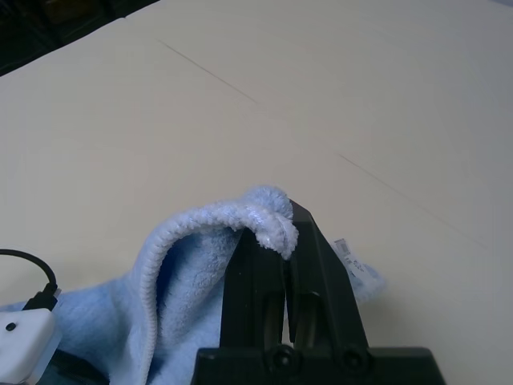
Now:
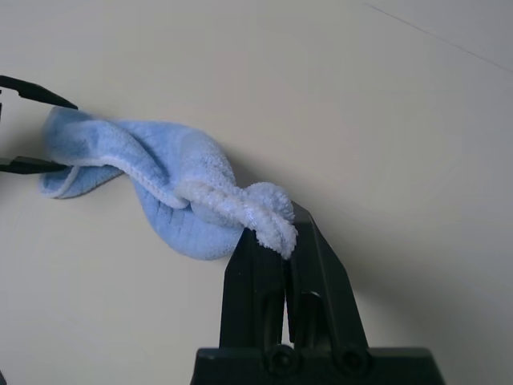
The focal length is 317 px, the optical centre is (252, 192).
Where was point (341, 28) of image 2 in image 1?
[313, 179]
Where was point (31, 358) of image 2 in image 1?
out of view
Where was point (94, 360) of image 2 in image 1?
out of view
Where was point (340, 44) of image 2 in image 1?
[313, 195]
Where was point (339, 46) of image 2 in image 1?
[312, 196]
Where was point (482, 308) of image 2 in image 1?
out of view
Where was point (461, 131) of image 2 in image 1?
[422, 285]
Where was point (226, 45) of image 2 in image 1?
[209, 189]
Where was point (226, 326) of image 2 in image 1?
on the gripper
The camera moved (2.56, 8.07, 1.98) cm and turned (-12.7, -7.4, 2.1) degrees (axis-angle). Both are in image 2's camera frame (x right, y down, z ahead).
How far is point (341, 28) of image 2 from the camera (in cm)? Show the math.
Same point in image 1: (313, 179)
Lens distortion: small
Corrected for the turn = (313, 179) rotated by (12.7, 7.4, -2.1) degrees = (358, 102)
Shift in y = 102 - 28 = 74 px
Pixels from centre = 102 - 192 = -90 px
Depth = (focal length · move down - pixels from centre · move ahead) / shift = (317 · 8.07 - (-90) · 1.98) / 74 = (2558.19 - (-178.2)) / 74 = 2736.39 / 74 = 37.0 cm
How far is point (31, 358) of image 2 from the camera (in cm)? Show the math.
Same point in image 1: out of view, so can't triangulate
Depth ≈ 25.9 cm
